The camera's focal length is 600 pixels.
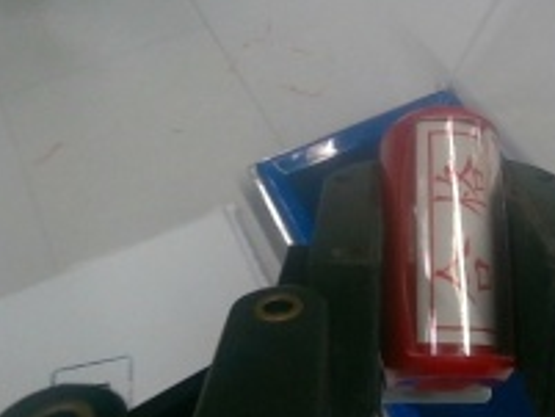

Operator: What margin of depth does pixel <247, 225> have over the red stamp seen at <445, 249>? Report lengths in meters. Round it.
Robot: Around 0.14m
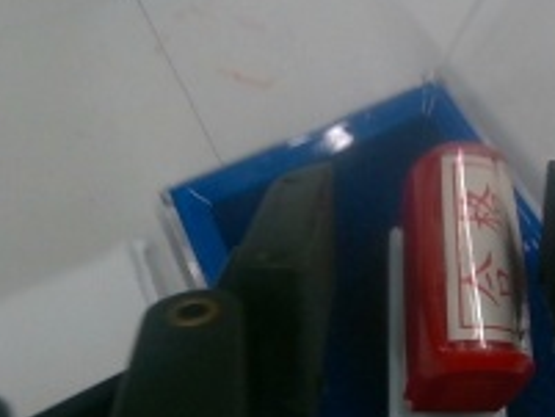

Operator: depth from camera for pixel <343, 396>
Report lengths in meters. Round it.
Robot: Around 0.14m
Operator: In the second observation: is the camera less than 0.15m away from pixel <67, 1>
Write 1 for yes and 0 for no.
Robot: 0
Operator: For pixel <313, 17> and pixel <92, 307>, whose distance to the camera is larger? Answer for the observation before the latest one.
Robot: Pixel <313, 17>
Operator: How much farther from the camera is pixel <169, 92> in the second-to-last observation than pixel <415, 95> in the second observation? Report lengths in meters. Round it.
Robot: 0.09m
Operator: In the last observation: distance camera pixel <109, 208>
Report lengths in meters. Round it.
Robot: Around 0.18m
